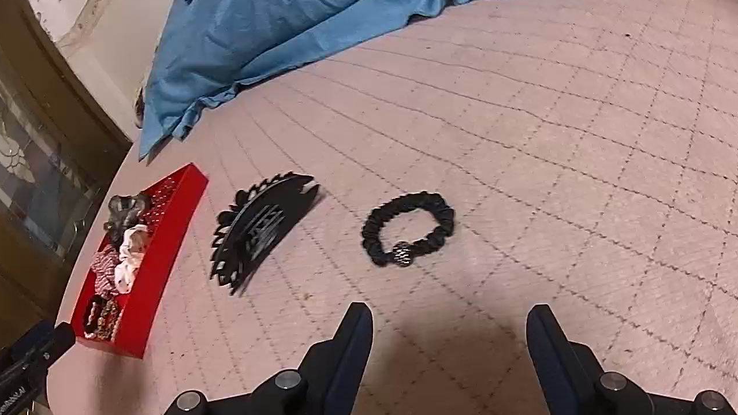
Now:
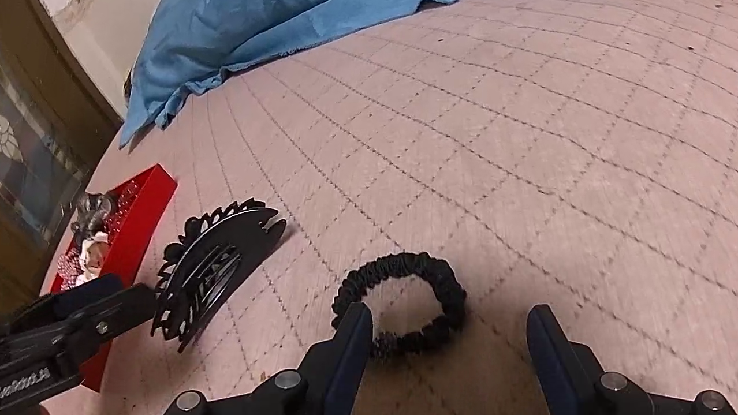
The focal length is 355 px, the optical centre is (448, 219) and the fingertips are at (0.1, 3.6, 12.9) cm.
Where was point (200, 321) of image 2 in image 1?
[250, 268]
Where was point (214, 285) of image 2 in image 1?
[261, 239]
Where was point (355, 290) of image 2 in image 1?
[376, 222]
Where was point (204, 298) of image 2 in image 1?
[252, 250]
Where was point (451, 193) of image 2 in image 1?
[442, 154]
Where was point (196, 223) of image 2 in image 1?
[243, 194]
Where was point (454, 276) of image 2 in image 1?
[445, 203]
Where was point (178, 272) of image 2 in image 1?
[232, 231]
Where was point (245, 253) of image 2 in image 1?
[286, 212]
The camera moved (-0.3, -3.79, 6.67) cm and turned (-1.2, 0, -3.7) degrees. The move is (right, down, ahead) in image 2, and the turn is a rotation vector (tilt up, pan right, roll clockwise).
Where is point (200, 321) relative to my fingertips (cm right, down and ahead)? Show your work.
Same point in image 1: (250, 268)
Lens distortion: too large to triangulate
Depth by eye ≈ 17.0 cm
Right of the camera ≈ -15.0 cm
Down from the camera ≈ 6.2 cm
From the fingertips = (right, down, depth) - fingertips = (-15.0, 6.2, 17.0) - (0.1, 3.6, 12.9) = (-15.1, 2.6, 4.1) cm
Would closing now pinch that exact spot? no
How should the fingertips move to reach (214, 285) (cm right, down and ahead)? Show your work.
Same point in image 1: (261, 239)
Lens distortion: too large to triangulate
Depth by eye ≈ 17.6 cm
Right of the camera ≈ -14.0 cm
Down from the camera ≈ 3.9 cm
From the fingertips = (right, down, depth) - fingertips = (-14.0, 3.9, 17.6) - (0.1, 3.6, 12.9) = (-14.1, 0.3, 4.7) cm
Would closing now pinch that exact spot? no
